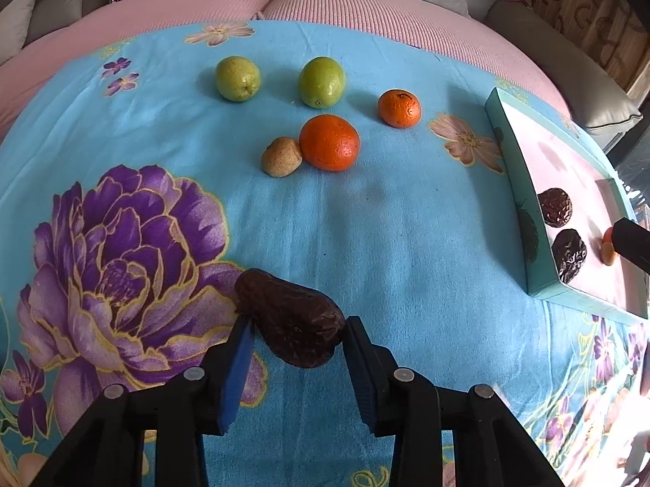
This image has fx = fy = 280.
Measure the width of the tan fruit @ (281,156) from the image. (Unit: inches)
1 inch

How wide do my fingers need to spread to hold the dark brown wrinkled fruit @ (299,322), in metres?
0.03 metres

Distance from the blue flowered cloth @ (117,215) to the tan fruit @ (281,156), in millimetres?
108 millimetres

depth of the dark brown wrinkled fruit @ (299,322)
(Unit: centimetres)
11 centimetres

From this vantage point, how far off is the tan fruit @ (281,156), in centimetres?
16 centimetres

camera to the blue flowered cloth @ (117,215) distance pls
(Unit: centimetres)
14 centimetres

